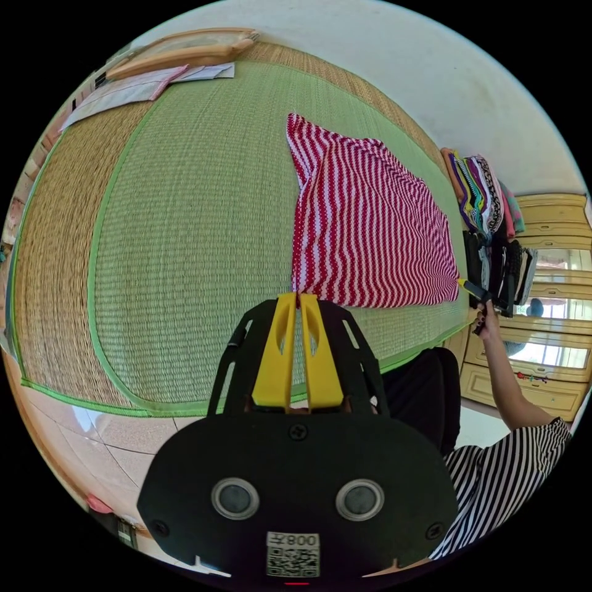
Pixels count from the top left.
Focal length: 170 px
checking depth order, the surface at column 309, row 247 or the surface at column 415, row 267 nearer the camera? Answer: surface at column 309, row 247
What's the length of the vector from the surface at column 415, row 267 to the surface at column 201, row 364 (cm)? Number only. Answer: 45.4
Estimate the distance from the camera to the surface at column 296, row 156. Answer in cm. Number only. Answer: 22.3
The surface at column 183, row 238 — depth (cm)? Number only. Answer: 16.6
I want to know how far the surface at column 201, row 364 is from the camera. Answer in cm. Number only. Answer: 17.9
Which is closer to where the photo was taken from, the surface at column 237, row 164 or the surface at column 438, row 237? Answer: surface at column 237, row 164
